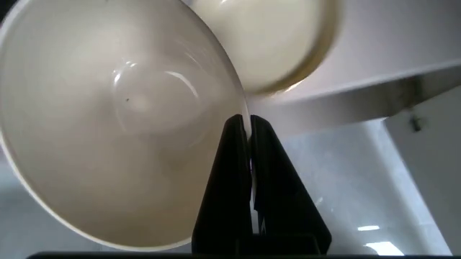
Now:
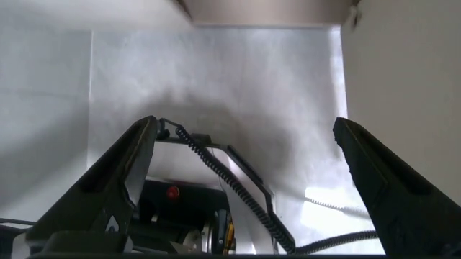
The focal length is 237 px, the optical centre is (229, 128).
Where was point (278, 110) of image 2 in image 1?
[337, 228]
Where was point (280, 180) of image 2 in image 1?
out of view
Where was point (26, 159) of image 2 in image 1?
out of view
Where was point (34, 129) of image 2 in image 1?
out of view
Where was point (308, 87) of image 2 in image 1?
[366, 191]
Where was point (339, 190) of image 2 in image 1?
out of view
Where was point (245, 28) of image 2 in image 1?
hidden
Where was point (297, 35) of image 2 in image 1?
[329, 133]
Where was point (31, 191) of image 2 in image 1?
out of view
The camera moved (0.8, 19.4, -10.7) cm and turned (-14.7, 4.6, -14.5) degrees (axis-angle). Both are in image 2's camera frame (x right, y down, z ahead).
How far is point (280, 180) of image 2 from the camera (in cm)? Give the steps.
Same point in image 1: out of view, so can't triangulate
Depth by eye ≈ 74.6 cm
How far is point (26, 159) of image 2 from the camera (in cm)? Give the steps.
Same point in image 1: out of view, so can't triangulate
Depth by eye ≈ 67.5 cm
